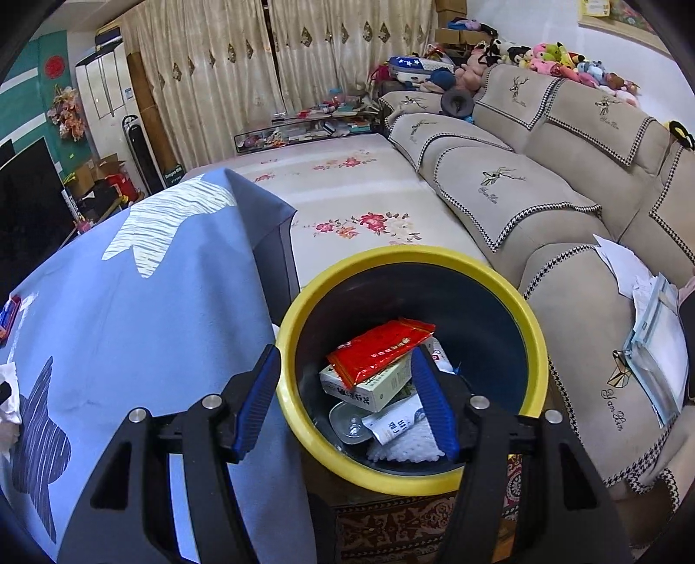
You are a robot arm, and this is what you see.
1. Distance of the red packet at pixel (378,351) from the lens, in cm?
27.1 centimetres.
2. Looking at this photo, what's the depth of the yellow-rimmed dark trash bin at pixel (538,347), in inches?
7.2 inches.
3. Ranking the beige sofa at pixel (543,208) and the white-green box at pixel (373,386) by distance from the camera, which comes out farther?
The beige sofa.
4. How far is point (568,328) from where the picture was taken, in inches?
18.9 inches.
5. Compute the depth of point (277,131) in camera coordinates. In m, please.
2.115 metres.
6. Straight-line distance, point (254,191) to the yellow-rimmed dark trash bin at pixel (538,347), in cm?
40.6 centimetres.
